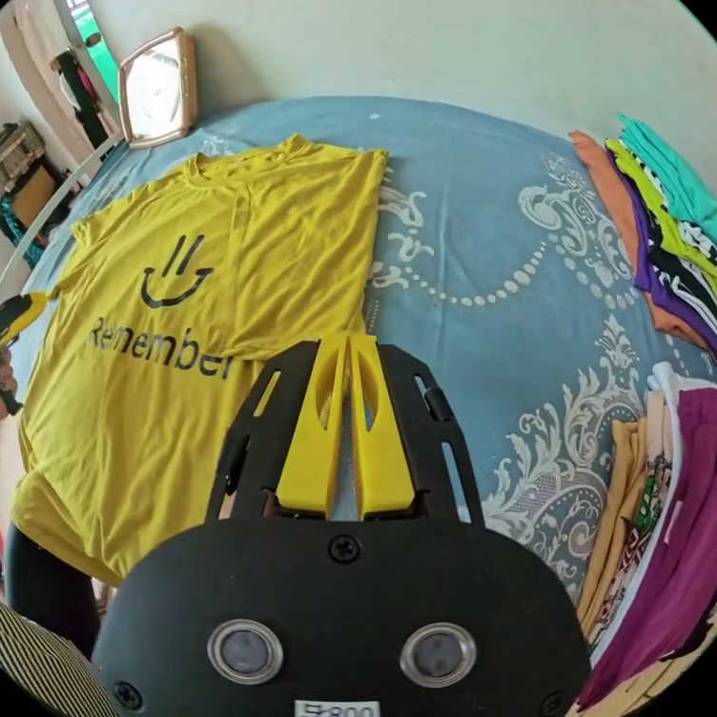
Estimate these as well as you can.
farther from camera (the point at x=190, y=488 vs the point at x=432, y=112): The point at x=432, y=112
the point at x=186, y=413/the point at x=358, y=217 closer to camera: The point at x=186, y=413
the point at x=561, y=209 compared to the point at x=259, y=475, nearer: The point at x=259, y=475
range to the point at x=426, y=151: 35.1 centimetres
